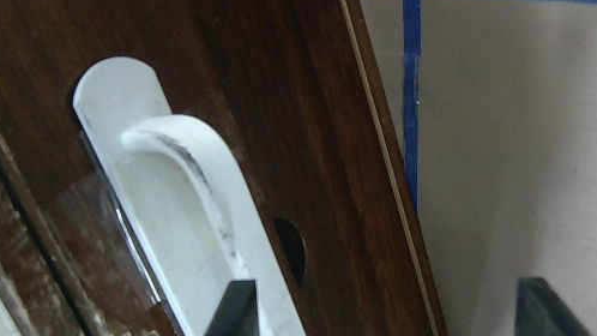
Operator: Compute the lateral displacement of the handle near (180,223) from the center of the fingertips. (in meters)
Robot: left by 0.066
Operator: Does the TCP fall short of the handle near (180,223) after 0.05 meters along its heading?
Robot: No.
